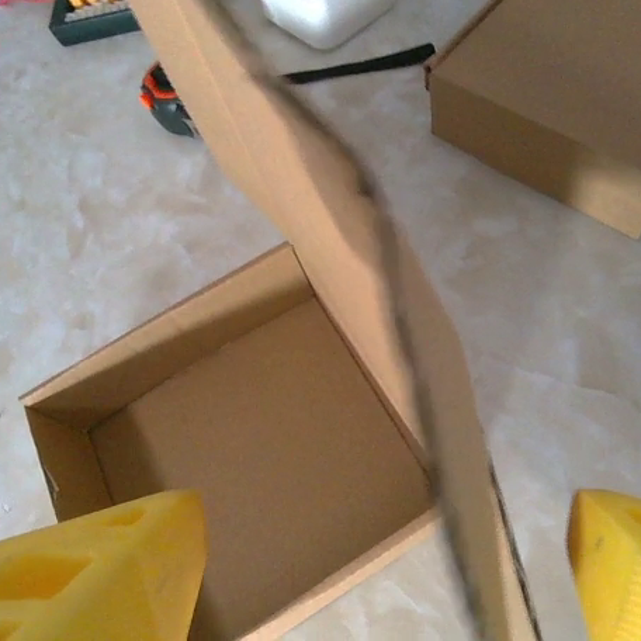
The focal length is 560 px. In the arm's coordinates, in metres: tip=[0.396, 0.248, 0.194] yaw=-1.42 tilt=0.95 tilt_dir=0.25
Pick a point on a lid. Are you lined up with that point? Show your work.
Lid: at (616, 56)
Where the gripper would land if it went straight down: (441, 574)
Error right in the picture: about 0.114 m
Error up in the picture: about 0.254 m
Picture right, in the arm's axes = (cos(yaw), sin(yaw)) = (cos(-1.42), sin(-1.42)) = (0.150, -0.989)
Picture up, in the arm's axes = (-sin(yaw), cos(yaw)) = (0.989, 0.150)
Move = error right * picture right + error up * picture up = 0.114 * (0.150, -0.989) + 0.254 * (0.989, 0.150) = (0.268, -0.075) m
Target = tip + move = (0.396, 0.248) + (0.268, -0.075) = (0.664, 0.173) m
Distance to move = sqrt(0.268^2 + (-0.075)^2) = 0.278 m
Lined up (within 0.02 m)? 0.278 >= 0.02, so no
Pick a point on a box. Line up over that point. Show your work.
Box: at (591, 82)
Where the gripper would land if it went straight down: (441, 574)
Error right in the picture: about 0.098 m
Error up in the picture: about 0.237 m
Picture right, in the arm's axes = (cos(yaw), sin(yaw)) = (cos(-1.42), sin(-1.42)) = (0.150, -0.989)
Picture up, in the arm's axes = (-sin(yaw), cos(yaw)) = (0.989, 0.150)
Move = error right * picture right + error up * picture up = 0.098 * (0.150, -0.989) + 0.237 * (0.989, 0.150) = (0.249, -0.061) m
Target = tip + move = (0.396, 0.248) + (0.249, -0.061) = (0.645, 0.187) m
Distance to move = sqrt(0.249^2 + (-0.061)^2) = 0.256 m
Lined up to begin with (within 0.02 m)? 0.256 >= 0.02, so no
